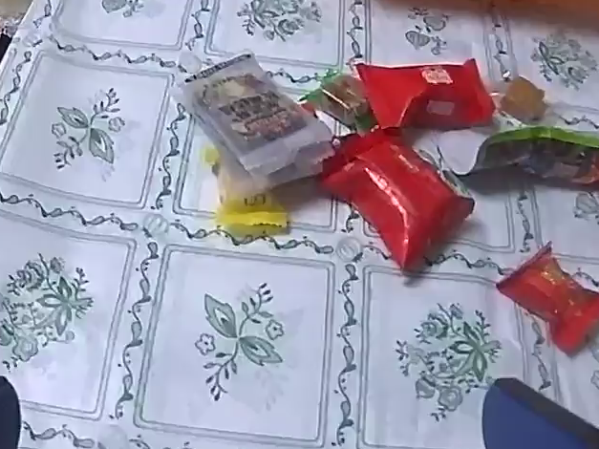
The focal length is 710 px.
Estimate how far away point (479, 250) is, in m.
0.322
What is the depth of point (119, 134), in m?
0.348
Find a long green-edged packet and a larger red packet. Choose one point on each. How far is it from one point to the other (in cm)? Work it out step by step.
Long green-edged packet: at (567, 160), depth ≈ 33.2 cm
Larger red packet: at (396, 192), depth ≈ 30.7 cm
Gap in the image plane ≈ 9.6 cm
Depth gap = 33.2 - 30.7 = 2.5 cm
Distance = √(gap in the image plane² + depth gap²) = √(9.6² + 2.5²) = 9.9 cm
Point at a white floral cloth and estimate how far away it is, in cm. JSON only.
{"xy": [231, 331], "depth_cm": 29.3}
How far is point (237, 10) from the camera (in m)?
0.399
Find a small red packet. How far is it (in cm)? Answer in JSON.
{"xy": [554, 295], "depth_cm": 29.5}
